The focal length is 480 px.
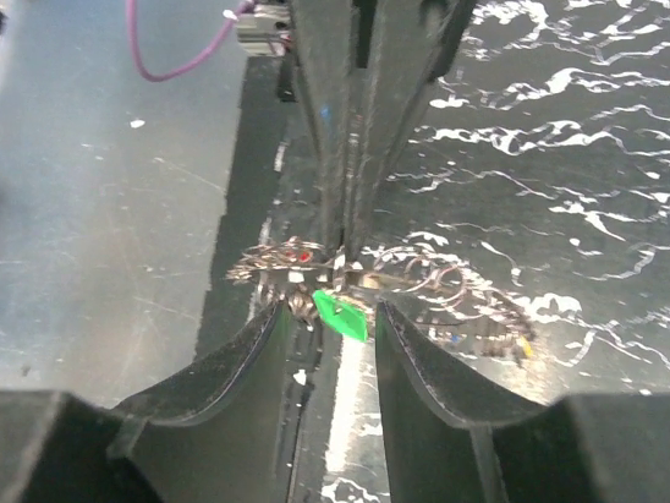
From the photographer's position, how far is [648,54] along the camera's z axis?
44.4 centimetres

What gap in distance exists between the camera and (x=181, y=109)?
1.814 feet

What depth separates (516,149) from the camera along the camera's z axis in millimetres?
454

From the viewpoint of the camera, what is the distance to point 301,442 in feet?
1.467

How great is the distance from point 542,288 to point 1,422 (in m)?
0.443

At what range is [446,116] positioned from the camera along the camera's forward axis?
477mm

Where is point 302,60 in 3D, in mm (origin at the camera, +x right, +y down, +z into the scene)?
(-9, -53, 133)

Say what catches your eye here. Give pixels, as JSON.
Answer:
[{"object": "green key", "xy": [325, 320]}, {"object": "red key", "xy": [302, 257]}]

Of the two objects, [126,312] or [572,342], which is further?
[126,312]

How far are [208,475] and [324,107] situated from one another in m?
0.106

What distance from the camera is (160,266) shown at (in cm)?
51.6

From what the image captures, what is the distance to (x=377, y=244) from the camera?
18.35 inches

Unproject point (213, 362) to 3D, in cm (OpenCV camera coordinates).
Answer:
(-2.4, 2.2, 9.5)

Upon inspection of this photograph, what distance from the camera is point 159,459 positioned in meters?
0.048

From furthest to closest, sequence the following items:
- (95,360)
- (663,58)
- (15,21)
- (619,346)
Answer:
(15,21) > (95,360) > (663,58) > (619,346)

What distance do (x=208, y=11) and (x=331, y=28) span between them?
524 millimetres

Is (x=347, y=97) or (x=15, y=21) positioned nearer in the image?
(x=347, y=97)

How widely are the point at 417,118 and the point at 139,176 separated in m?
0.470
